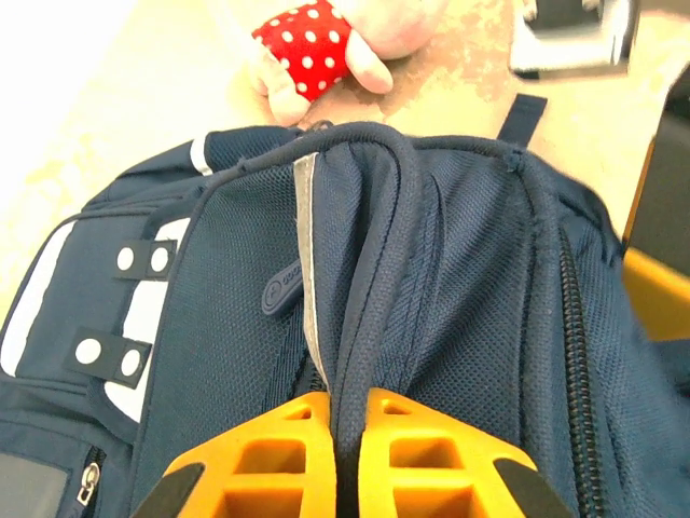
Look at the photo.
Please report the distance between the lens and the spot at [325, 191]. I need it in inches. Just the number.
4.3
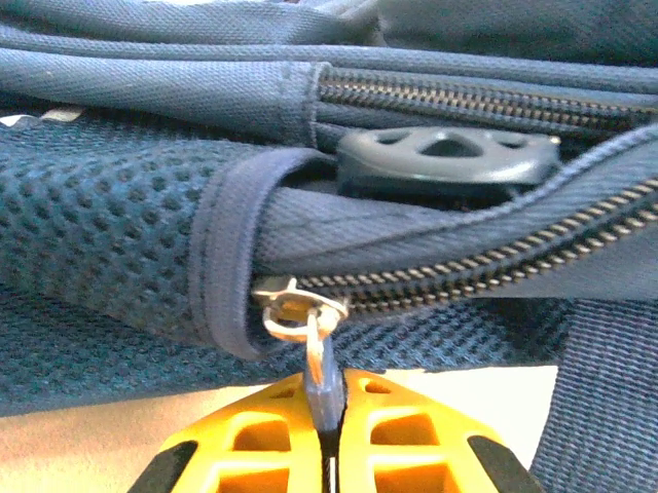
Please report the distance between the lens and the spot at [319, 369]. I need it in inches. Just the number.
2.6
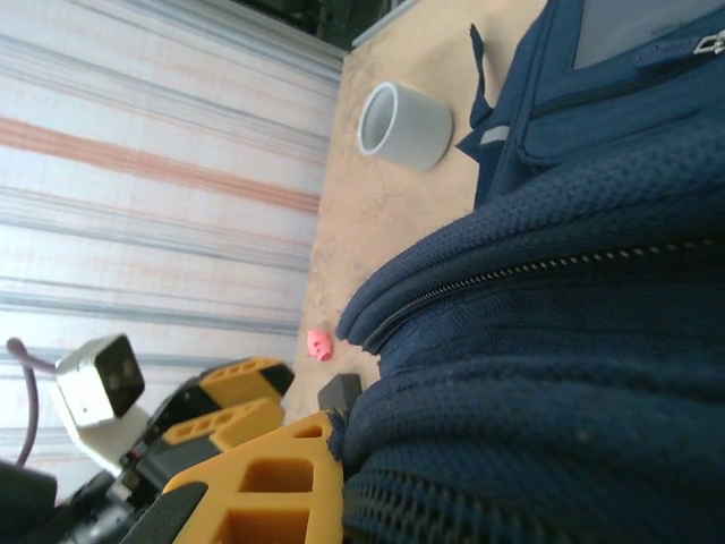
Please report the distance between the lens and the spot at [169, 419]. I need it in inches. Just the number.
11.5
